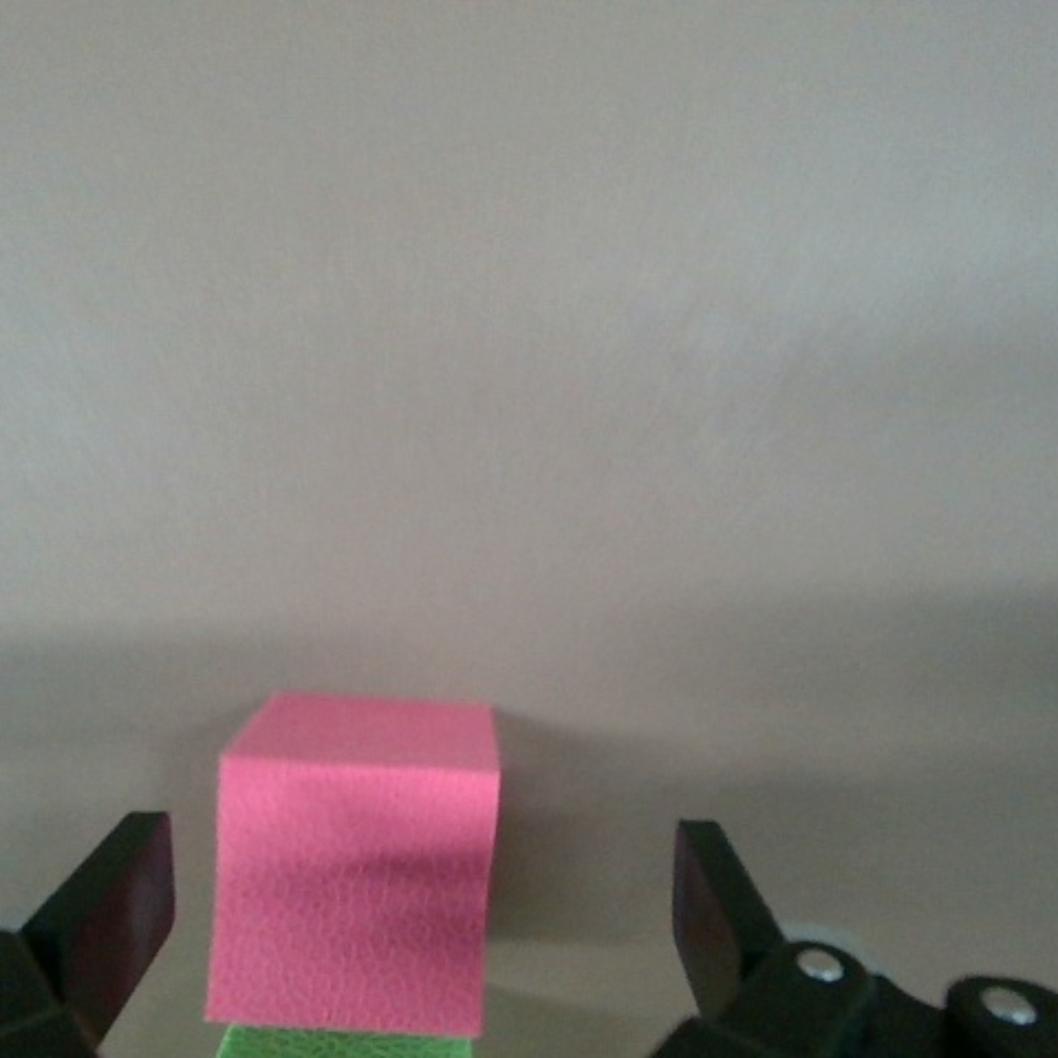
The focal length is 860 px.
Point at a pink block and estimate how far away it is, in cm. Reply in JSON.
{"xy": [355, 803], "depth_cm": 17.7}
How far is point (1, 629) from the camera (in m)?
0.238
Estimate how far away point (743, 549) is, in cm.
24.1
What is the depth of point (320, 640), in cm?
24.0
